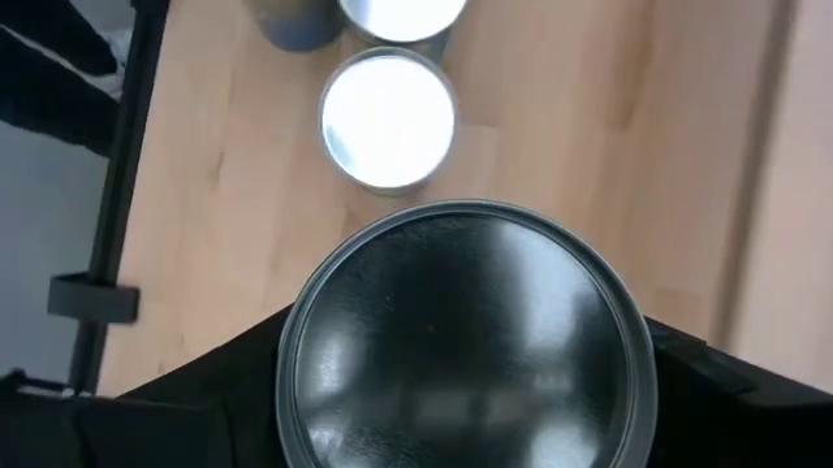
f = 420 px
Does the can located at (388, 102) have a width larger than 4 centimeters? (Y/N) Y
